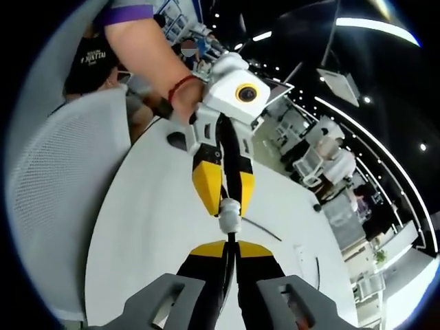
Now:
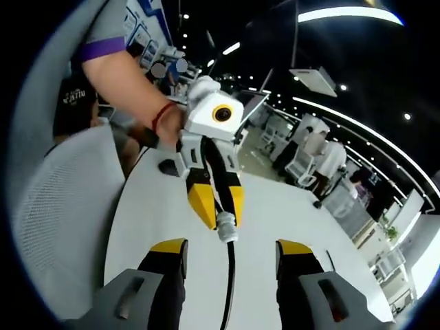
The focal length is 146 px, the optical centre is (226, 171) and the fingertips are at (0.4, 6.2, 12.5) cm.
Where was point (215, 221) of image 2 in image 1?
[218, 207]
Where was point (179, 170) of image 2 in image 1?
[189, 144]
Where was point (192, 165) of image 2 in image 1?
[203, 140]
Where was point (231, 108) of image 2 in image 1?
[257, 89]
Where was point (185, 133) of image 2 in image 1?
[203, 107]
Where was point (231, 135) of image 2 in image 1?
[251, 118]
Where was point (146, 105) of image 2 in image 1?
[164, 74]
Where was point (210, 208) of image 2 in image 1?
[215, 191]
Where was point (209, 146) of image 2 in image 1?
[225, 126]
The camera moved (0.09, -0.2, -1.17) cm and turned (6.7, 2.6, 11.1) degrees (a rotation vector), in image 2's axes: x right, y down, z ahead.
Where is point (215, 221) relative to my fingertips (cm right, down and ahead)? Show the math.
In image 1: (218, 207)
Lens distortion: small
With the camera's turn undone = (218, 207) rotated by (-6.7, -2.6, -11.1) degrees = (220, 227)
Parallax in y = 227 - 221 = 6 px, too small to triangulate
Estimated depth ≈ 13.8 cm
Right of the camera ≈ -1.1 cm
Down from the camera ≈ 5.0 cm
Offset = (right, down, depth) - fingertips = (-1.1, 5.0, 13.8) - (0.4, 6.2, 12.5) = (-1.5, -1.2, 1.3) cm
If I closed now, would that point be between the fingertips? maybe
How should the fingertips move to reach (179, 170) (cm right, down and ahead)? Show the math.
In image 1: (189, 144)
Lens distortion: small
With the camera's turn undone = (189, 144) rotated by (-6.7, -2.6, -11.1) degrees = (179, 169)
Parallax in y = 169 - 170 = -1 px, too small to triangulate
Estimated depth ≈ 16.6 cm
Right of the camera ≈ -5.5 cm
Down from the camera ≈ -0.1 cm
Offset = (right, down, depth) - fingertips = (-5.5, -0.1, 16.6) - (0.4, 6.2, 12.5) = (-5.9, -6.3, 4.1) cm
If I closed now, would that point be between the fingertips? no
